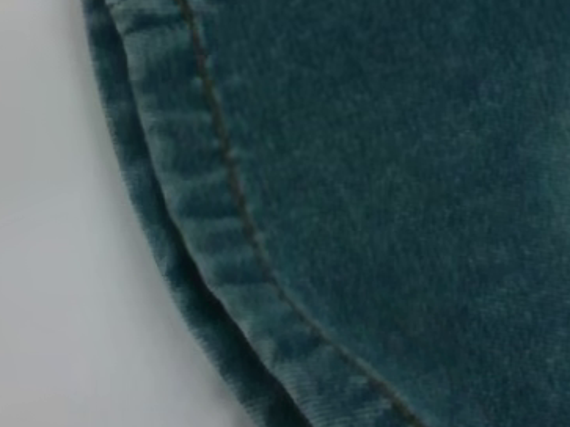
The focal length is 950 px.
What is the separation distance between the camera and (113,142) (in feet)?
0.72

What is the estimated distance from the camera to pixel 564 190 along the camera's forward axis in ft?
0.69

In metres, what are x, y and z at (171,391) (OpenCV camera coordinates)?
(-0.026, 0.040, 0.220)

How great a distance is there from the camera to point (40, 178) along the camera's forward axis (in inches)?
8.62

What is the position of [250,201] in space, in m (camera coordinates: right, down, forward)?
(-0.008, -0.003, 0.214)

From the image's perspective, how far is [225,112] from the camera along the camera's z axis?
213 millimetres

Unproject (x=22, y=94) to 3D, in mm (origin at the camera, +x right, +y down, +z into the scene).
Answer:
(-60, -27, 218)

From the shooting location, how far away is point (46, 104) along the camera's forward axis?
218 millimetres

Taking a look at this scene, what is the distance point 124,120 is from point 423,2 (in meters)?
0.07

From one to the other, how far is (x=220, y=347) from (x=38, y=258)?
0.05 meters

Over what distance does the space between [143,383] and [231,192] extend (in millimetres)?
48

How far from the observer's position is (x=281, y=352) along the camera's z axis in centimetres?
21.4

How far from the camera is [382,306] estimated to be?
210mm

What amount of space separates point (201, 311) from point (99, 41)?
6.6cm

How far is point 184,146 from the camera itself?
21.5cm

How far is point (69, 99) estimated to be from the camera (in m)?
0.22

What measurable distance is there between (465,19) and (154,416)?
0.11 meters
